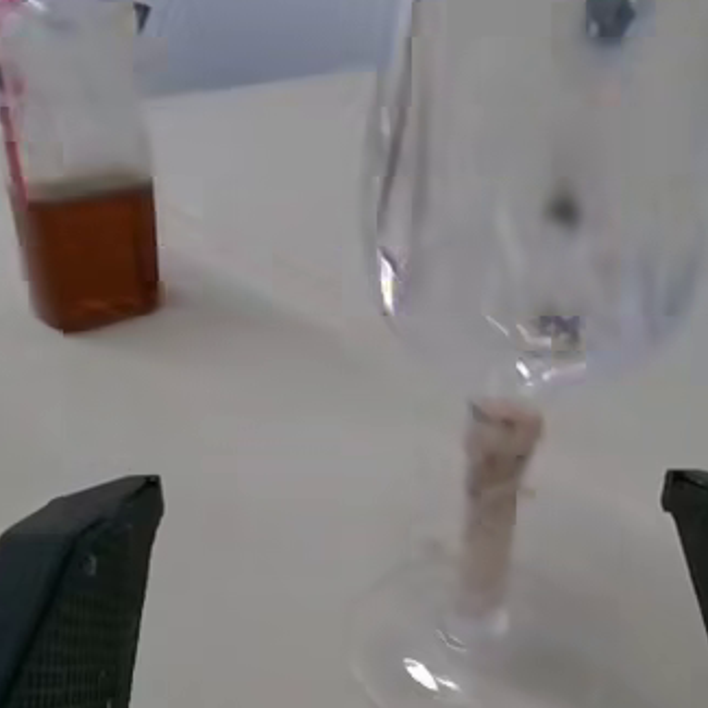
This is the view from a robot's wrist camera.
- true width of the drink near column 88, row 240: 5.8 centimetres
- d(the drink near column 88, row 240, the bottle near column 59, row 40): 8.2 centimetres
